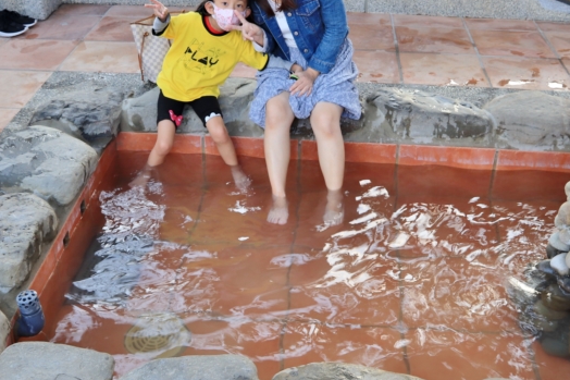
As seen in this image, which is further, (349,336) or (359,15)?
(359,15)

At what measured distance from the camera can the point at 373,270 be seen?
9.96 ft

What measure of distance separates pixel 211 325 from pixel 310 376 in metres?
0.63

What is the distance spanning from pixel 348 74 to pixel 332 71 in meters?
0.09

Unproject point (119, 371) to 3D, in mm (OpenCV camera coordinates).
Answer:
(-574, 625, 2511)

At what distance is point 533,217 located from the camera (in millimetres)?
3424

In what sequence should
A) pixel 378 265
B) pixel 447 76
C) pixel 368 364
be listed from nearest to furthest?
pixel 368 364 → pixel 378 265 → pixel 447 76

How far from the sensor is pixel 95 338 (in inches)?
105

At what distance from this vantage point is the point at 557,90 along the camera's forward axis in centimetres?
407

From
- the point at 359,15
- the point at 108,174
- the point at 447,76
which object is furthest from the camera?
the point at 359,15

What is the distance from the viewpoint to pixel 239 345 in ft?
8.70

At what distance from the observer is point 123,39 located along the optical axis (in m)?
4.82

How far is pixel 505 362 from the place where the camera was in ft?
8.58

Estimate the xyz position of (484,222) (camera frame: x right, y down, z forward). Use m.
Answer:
(0.93, 0.15, 3.38)

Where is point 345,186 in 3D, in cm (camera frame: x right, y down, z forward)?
(30, -2, 360)

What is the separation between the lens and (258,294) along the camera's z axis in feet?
9.49

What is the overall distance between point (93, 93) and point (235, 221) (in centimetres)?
120

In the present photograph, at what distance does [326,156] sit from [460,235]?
71 centimetres

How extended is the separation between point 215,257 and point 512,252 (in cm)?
129

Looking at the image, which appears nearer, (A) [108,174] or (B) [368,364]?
(B) [368,364]

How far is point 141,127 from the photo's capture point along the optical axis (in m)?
3.80

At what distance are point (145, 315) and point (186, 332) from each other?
0.64 ft
